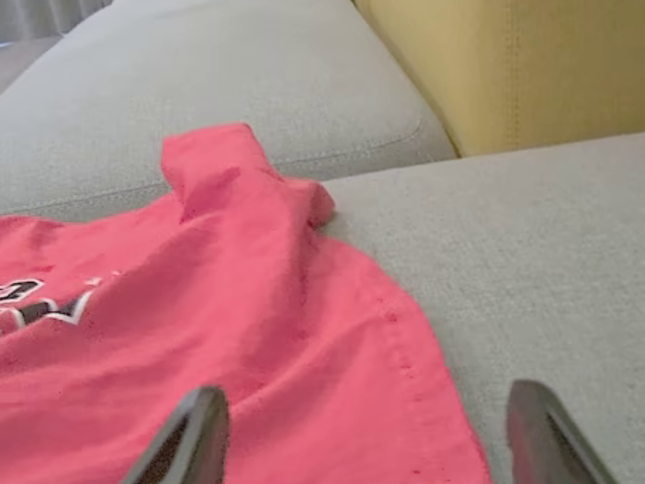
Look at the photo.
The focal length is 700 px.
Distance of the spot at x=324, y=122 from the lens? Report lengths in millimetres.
668 mm.

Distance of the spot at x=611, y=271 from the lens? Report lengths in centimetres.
30.0 cm.

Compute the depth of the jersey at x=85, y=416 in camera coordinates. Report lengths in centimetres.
23.5 cm.

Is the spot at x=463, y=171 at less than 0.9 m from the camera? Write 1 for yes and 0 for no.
1

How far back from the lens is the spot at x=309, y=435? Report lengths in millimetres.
225 mm.

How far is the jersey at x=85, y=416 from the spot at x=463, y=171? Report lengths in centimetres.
28.5 cm.

